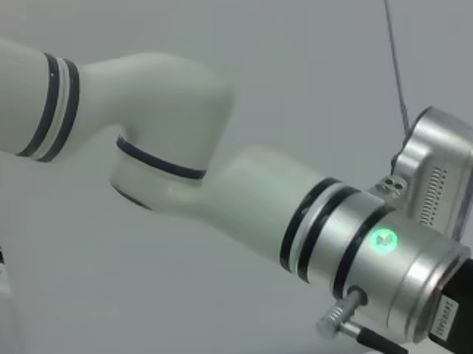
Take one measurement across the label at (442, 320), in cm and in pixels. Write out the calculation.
Real size ≈ 2.2 cm
Edge pixels: (438, 336), (450, 299)
Size in the image = √((450 - 438)² + (336 - 299)²) = 39 px
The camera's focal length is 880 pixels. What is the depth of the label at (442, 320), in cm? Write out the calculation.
Distance = focal length × real size / size in the image = 880 × 2.2 / 39 = 49.6 cm
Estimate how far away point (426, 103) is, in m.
0.840
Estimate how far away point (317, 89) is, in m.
0.818
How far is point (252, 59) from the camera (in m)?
0.804
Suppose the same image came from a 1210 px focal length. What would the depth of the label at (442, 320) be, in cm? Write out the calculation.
Distance = focal length × real size / size in the image = 1210 × 2.2 / 39 = 68.3 cm
